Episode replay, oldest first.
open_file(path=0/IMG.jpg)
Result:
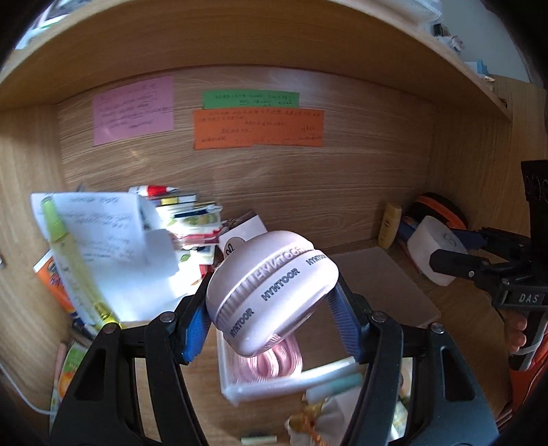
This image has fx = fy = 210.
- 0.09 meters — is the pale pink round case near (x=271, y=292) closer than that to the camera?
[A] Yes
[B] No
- [A] Yes
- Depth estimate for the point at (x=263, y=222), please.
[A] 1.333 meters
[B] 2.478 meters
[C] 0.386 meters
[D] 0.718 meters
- [C] 0.386 meters
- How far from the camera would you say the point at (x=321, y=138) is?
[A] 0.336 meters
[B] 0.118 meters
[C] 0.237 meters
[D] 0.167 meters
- [A] 0.336 meters
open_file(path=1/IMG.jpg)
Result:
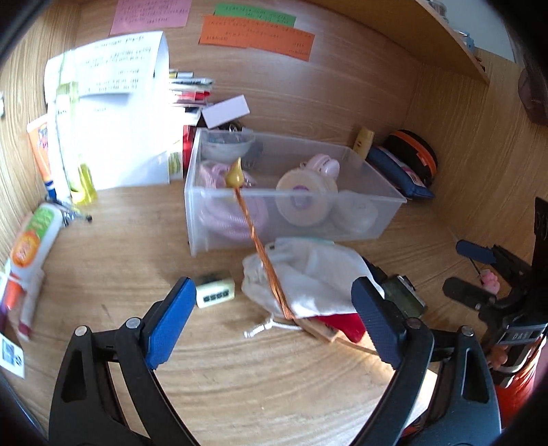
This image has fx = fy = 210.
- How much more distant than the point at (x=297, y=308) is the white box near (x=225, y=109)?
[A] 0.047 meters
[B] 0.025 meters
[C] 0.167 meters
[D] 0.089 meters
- [C] 0.167 meters
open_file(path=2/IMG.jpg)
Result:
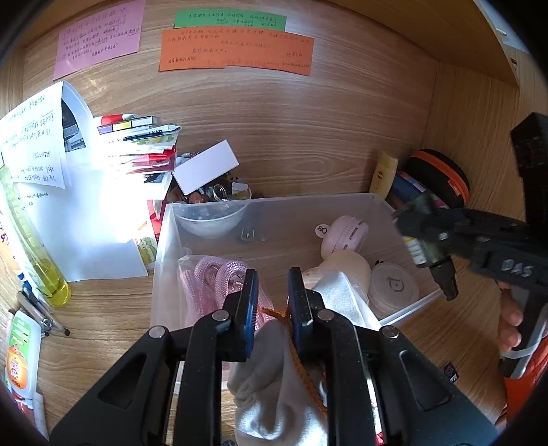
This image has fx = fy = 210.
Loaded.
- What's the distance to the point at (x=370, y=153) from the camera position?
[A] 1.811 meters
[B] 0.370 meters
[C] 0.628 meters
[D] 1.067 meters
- [B] 0.370 meters
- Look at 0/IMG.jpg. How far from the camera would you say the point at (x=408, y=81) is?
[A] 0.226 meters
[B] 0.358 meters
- [A] 0.226 meters
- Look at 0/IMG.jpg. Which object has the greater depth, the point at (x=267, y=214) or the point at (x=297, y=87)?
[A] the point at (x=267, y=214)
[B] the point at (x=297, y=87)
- [A] the point at (x=267, y=214)
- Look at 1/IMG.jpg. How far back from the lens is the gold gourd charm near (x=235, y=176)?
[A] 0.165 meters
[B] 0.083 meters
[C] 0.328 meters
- [A] 0.165 meters
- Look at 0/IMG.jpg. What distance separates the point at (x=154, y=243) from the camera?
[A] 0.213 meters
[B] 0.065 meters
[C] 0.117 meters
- [A] 0.213 meters
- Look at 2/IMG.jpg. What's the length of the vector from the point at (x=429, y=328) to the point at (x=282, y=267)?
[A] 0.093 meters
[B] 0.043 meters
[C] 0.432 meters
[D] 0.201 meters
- [D] 0.201 meters
